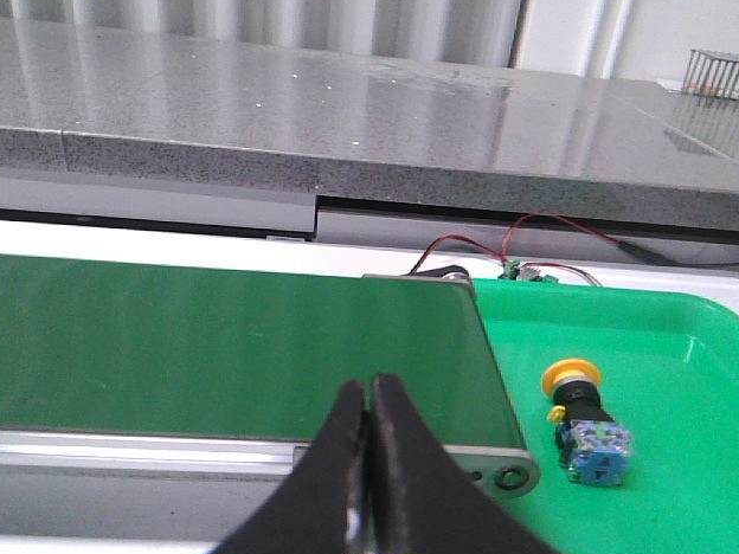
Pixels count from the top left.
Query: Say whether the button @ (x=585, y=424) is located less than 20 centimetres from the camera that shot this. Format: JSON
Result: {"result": false}
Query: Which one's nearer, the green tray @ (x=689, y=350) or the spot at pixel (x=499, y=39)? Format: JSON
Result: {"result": "green tray @ (x=689, y=350)"}
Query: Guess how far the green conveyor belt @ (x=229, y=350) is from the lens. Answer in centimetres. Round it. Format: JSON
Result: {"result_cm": 32}
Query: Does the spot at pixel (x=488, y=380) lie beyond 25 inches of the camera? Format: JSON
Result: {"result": false}
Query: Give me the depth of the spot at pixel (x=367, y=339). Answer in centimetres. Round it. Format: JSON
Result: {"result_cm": 34}
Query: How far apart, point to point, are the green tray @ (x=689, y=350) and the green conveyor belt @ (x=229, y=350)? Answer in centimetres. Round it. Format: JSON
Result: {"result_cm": 37}
